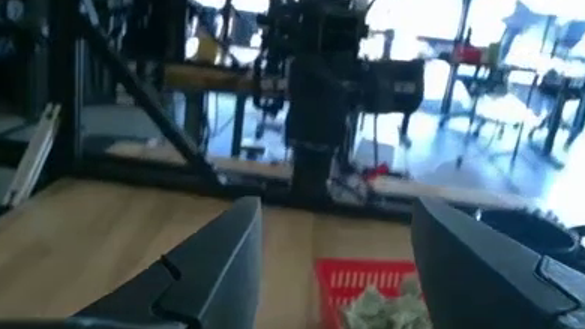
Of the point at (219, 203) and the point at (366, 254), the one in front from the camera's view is the point at (366, 254).
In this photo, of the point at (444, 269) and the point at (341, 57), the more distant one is the point at (341, 57).
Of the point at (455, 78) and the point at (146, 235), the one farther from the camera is the point at (455, 78).
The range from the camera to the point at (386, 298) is forty-six centimetres.
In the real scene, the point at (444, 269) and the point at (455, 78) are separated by four hundred ten centimetres, point to point.
